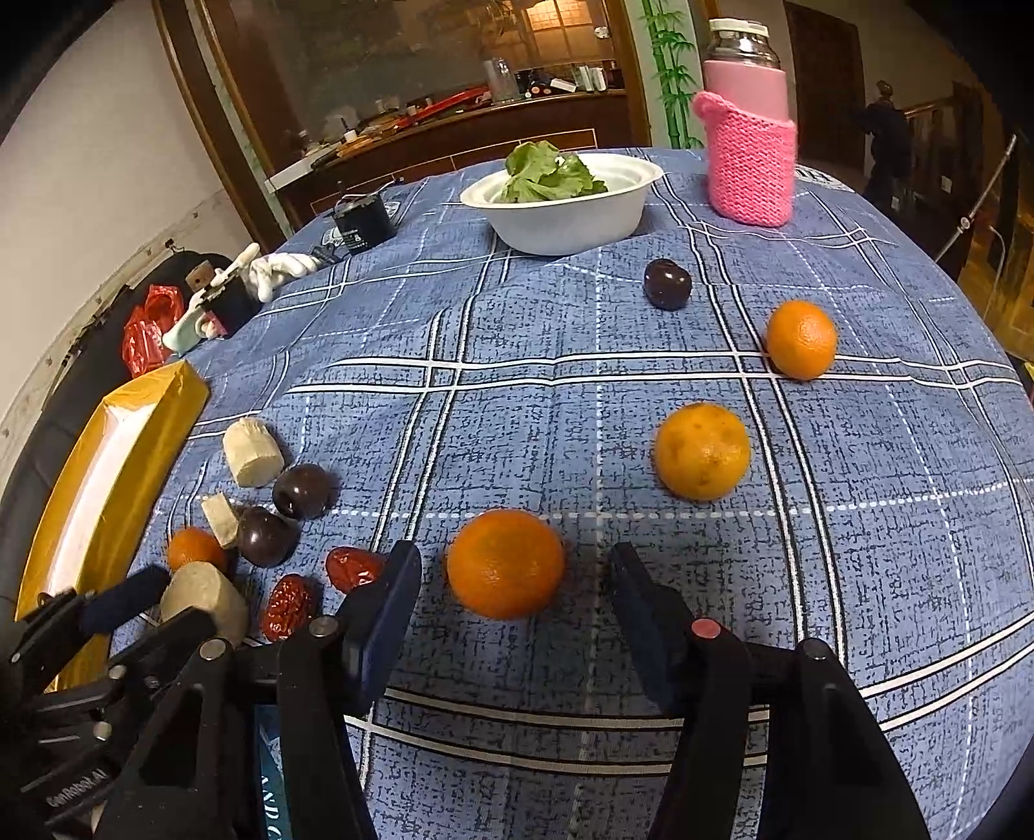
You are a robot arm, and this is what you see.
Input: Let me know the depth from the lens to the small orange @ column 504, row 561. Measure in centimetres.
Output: 10.6
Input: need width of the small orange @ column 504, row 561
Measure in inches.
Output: 1.4
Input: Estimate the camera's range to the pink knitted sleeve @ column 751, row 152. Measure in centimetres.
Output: 19.5
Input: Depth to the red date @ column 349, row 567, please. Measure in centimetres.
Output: 12.7
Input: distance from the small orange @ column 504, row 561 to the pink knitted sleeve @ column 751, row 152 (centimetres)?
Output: 32.5
